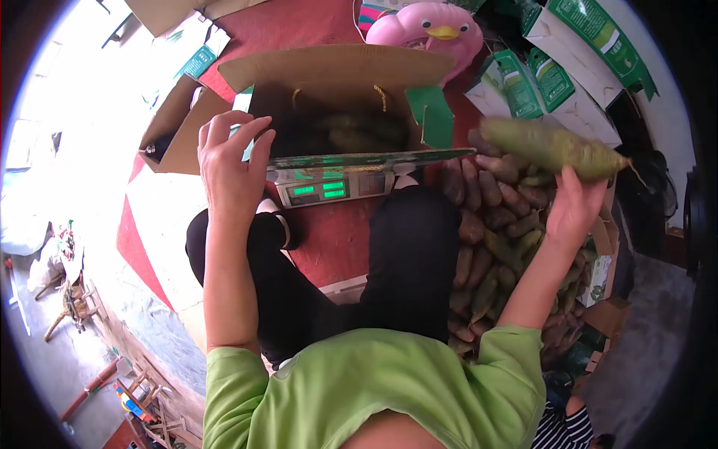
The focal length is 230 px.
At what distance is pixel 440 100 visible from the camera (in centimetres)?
31.7

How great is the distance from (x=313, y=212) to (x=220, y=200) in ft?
1.65

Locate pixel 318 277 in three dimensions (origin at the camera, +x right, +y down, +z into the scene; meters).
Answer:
(-0.109, 0.174, 0.722)

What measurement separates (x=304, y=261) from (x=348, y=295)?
23.7 cm

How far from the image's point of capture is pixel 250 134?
0.20m

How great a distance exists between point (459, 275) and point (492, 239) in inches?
6.53

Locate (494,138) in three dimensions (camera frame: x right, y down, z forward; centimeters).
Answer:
(17.9, -10.7, 23.5)

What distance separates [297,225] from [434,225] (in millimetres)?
487

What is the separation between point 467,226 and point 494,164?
0.24 m

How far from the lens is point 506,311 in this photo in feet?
0.97

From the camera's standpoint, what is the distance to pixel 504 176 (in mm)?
644

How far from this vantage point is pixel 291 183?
609 millimetres

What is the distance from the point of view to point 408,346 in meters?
0.28

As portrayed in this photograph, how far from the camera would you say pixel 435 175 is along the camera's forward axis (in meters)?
0.66

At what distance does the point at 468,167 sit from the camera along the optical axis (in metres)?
0.65

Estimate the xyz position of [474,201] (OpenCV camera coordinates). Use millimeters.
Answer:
(385, -69, 652)

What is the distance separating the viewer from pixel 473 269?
26.80 inches

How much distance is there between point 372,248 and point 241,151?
0.23 meters
